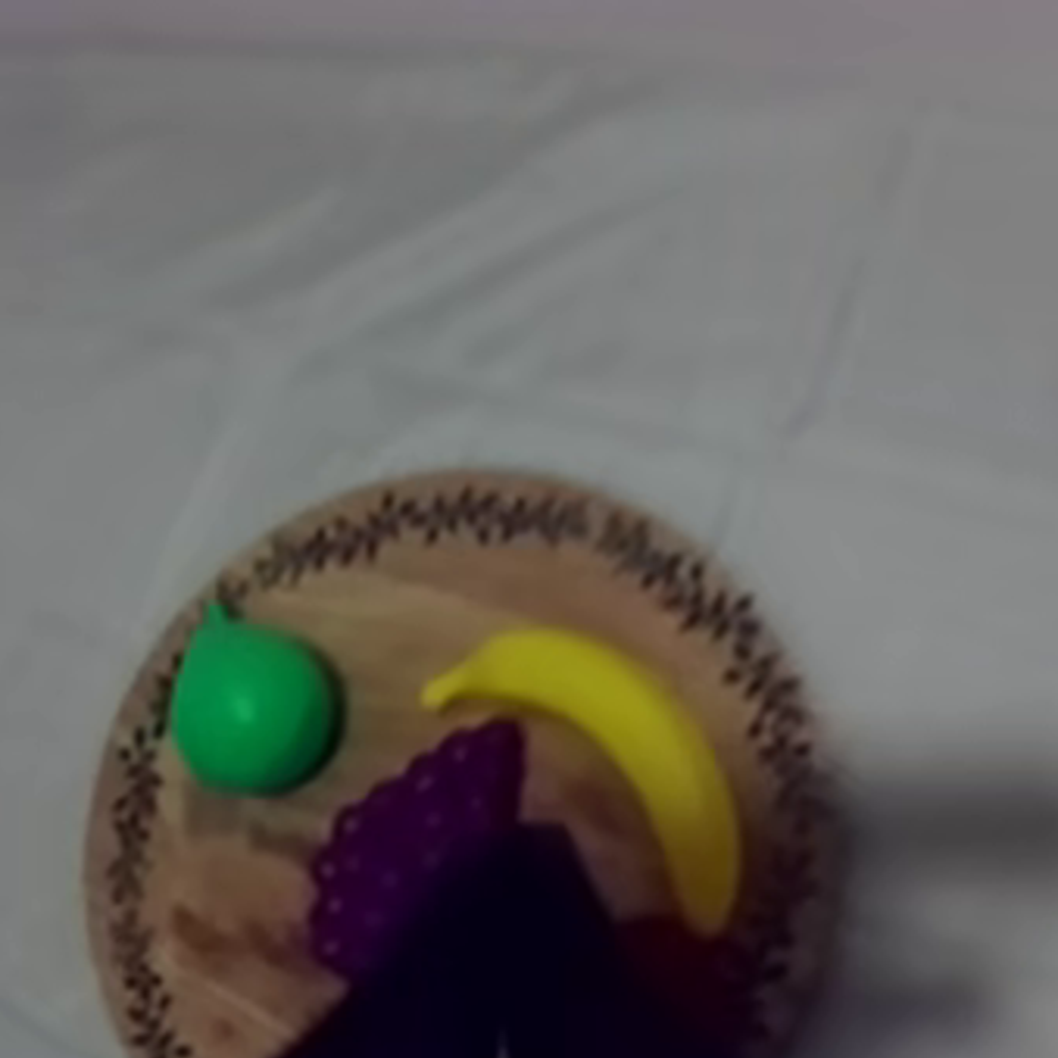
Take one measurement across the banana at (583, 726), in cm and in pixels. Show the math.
Physical size ≈ 12.3 cm
Edges: (486, 644), (741, 860)
Size in pixels = √((741 − 486)² + (860 − 644)²) = 334 px
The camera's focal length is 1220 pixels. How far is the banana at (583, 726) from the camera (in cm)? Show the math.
Distance = focal length × physical size ÷ size in pixels = 1220 × 12.3 ÷ 334 = 44.9 cm
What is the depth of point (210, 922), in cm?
46.6
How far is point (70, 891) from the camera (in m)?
0.492
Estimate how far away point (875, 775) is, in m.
0.424
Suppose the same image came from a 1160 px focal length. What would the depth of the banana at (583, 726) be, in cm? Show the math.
Distance = focal length × physical size ÷ size in pixels = 1160 × 12.3 ÷ 334 = 42.7 cm
